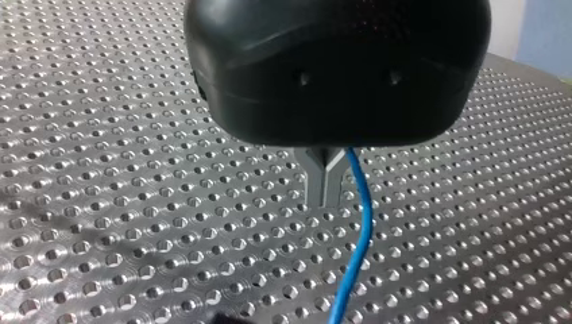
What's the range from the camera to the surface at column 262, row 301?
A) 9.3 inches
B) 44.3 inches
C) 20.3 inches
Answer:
A
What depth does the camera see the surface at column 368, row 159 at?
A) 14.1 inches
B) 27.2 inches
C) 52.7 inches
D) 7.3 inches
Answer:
A
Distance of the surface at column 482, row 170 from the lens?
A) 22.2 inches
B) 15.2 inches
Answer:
B
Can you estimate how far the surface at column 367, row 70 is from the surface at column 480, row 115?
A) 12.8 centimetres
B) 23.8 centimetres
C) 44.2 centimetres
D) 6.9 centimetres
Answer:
C
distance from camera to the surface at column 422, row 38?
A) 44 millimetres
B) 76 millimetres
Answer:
B
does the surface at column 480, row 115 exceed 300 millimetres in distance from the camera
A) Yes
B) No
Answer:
A
